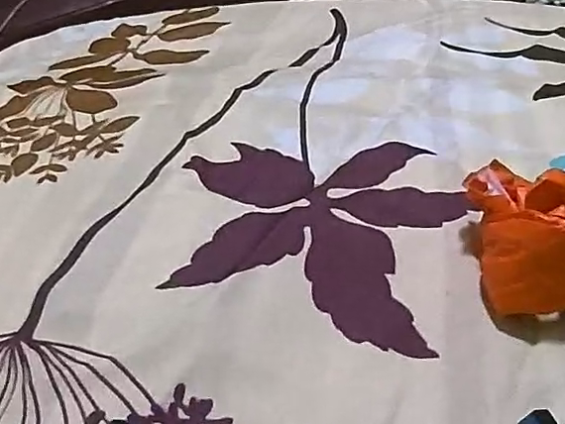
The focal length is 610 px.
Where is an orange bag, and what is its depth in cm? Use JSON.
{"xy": [536, 253], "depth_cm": 17.8}
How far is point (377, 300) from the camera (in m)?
0.203
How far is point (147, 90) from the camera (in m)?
0.336
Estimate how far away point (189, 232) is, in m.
0.235
